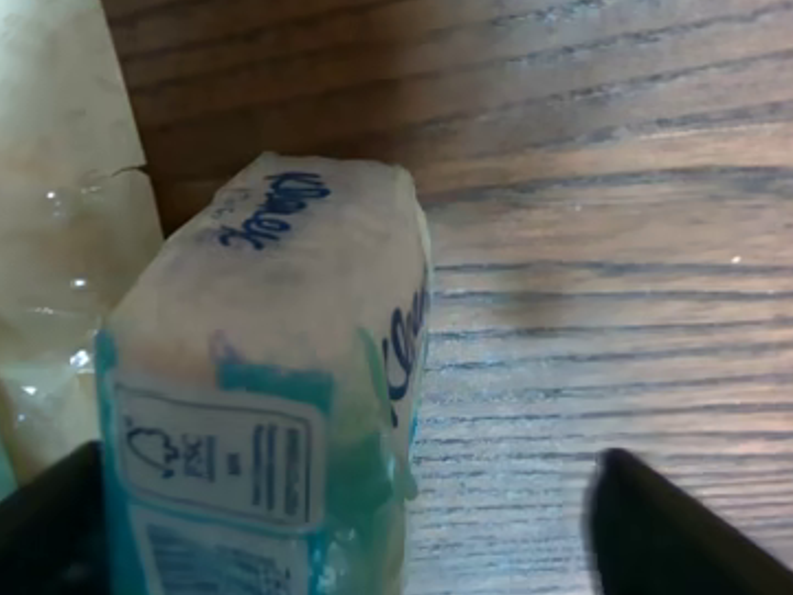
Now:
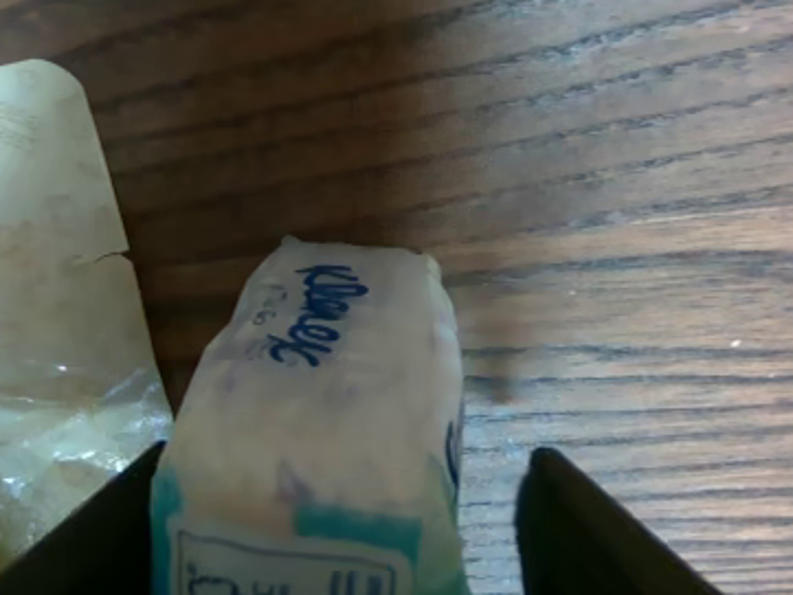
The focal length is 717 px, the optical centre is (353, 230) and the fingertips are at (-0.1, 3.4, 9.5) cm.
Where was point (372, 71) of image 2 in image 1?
out of view
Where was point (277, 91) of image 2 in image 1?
[290, 4]
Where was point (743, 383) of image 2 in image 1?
[743, 299]
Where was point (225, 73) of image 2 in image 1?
out of view
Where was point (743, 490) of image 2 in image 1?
[740, 405]
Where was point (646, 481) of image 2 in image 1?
[647, 396]
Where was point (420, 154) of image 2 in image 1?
[431, 69]
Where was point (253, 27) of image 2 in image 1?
out of view
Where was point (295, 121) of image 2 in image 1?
[307, 35]
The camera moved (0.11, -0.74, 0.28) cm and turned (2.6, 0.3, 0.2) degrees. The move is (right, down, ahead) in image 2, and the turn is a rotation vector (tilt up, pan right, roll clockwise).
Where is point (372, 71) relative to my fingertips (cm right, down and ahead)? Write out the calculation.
Match in image 1: out of view, so can't triangulate
Estimated depth ≈ 9.2 cm
Right of the camera = (x − centre x) × depth / focal length = (372 − 353) × 9.2 / 717 = 0.2 cm
Down from the camera = (y − centre y) × depth / focal length = (71 − 230) × 9.2 / 717 = -2.0 cm
From the fingertips = (right, down, depth) − fingertips = (0.2, -2.0, 9.2) − (-0.1, 3.4, 9.5) = (0.3, -5.4, -0.3) cm
If I closed now, would that point be between the fingertips? no
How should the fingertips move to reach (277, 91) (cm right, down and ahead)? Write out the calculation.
Match in image 1: (290, 4)
Lens distortion: small
With the camera's turn undone = (290, 4) rotated by (-2.6, -0.3, -0.2) degrees = (286, 39)
Parallax in y = 39 − 91 = -52 px
Pixels from centre = 39 − 230 = -191 px
Depth = (focal length × move down − pixels from centre × move ahead) / parallax = (717 × (-0.74) − (-191) × 0.28) / (-52) = (-530.58 − (-53.48)) / (-52) = -477.1 / (-52) = 9.2 cm
Right of the camera = (x − centre x) × depth / focal length = (277 − 353) × 9.2 / 717 = -1.0 cm
Down from the camera = (y − centre y) × depth / focal length = (91 − 230) × 9.2 / 717 = -1.8 cm
From the fingertips = (right, down, depth) − fingertips = (-1.0, -1.8, 9.2) − (-0.1, 3.4, 9.5) = (-0.9, -5.2, -0.3) cm
If I closed now, would that point be between the fingertips? no
